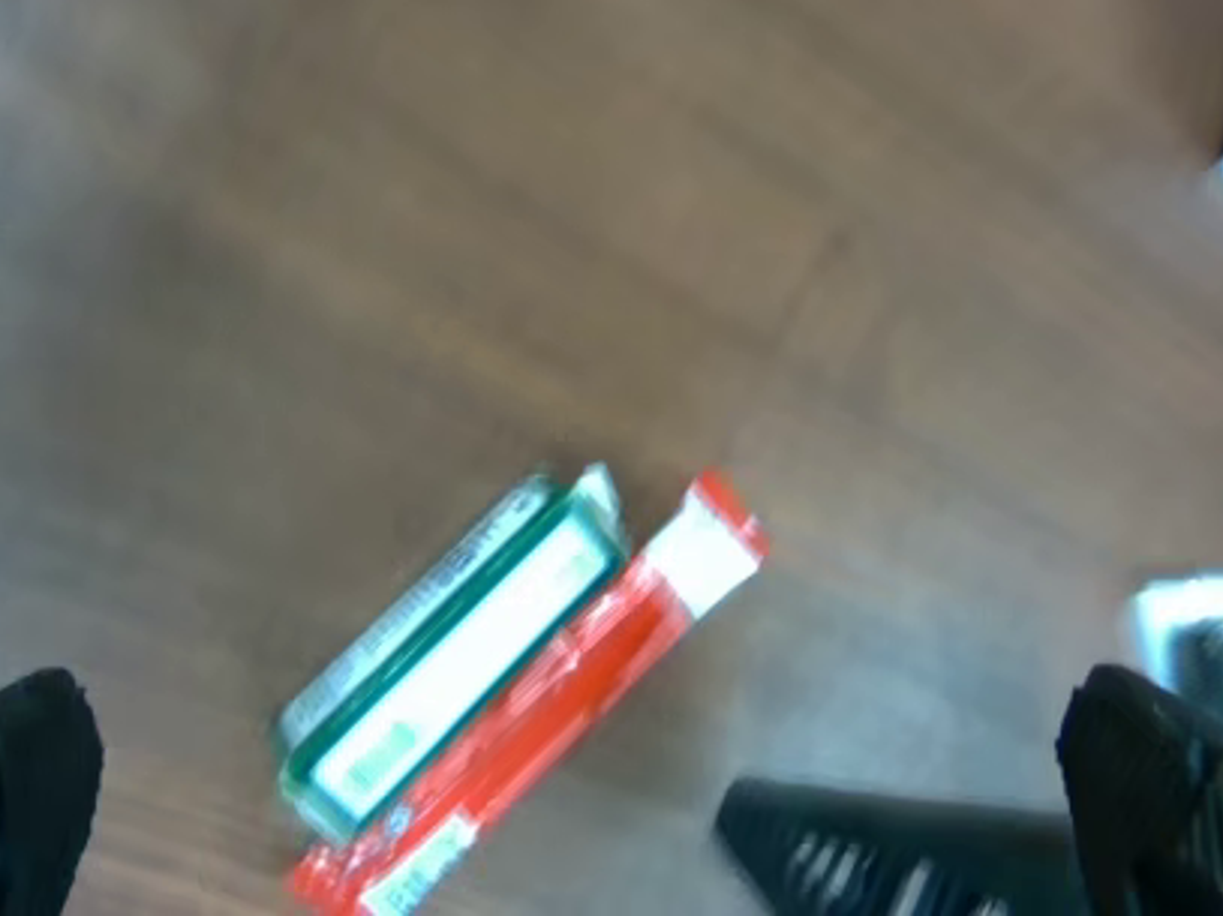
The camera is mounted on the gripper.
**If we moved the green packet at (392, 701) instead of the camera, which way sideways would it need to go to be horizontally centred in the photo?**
Right.

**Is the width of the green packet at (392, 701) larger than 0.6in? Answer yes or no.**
Yes.

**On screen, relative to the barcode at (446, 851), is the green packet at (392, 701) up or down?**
Up.

